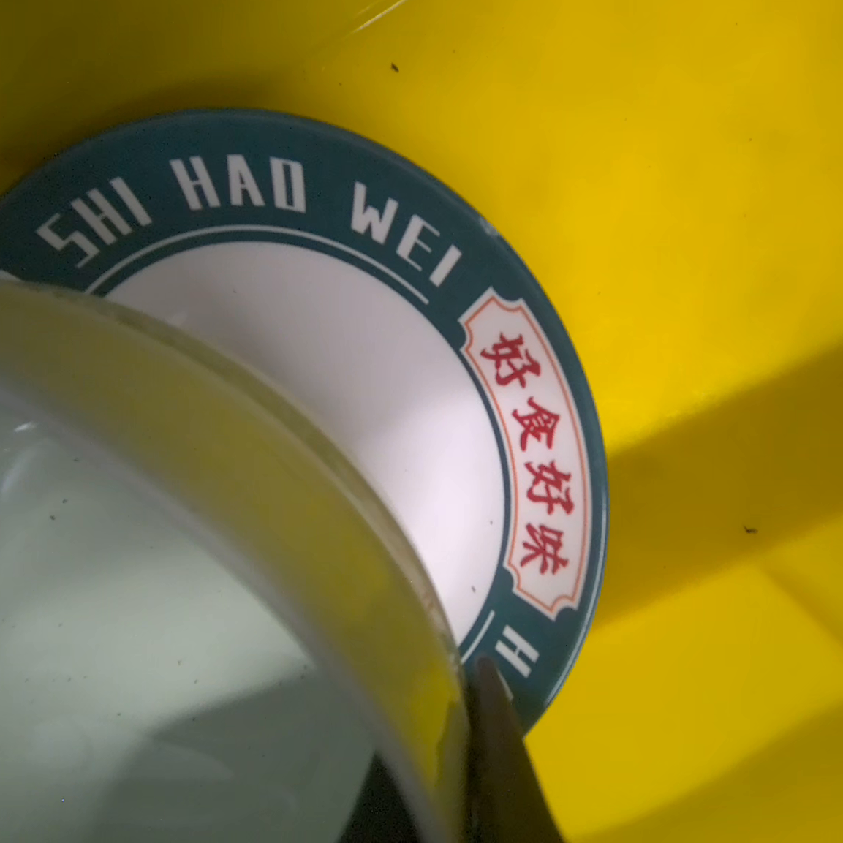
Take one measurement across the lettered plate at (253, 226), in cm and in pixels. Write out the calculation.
Actual size ~ 16.6 cm
Opposite edges: (88, 140), (605, 552)
Apparent size = sqrt((605 - 88)**2 + (552 - 140)**2) = 661 px
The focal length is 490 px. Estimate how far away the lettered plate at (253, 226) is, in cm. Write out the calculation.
Depth = focal length * actual size / apparent size = 490 * 16.6 / 661 = 12.3 cm
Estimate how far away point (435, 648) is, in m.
0.078
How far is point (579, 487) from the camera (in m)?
0.134
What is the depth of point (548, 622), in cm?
14.4
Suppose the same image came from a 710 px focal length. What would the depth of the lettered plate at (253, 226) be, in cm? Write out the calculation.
Depth = focal length * actual size / apparent size = 710 * 16.6 / 661 = 17.8 cm
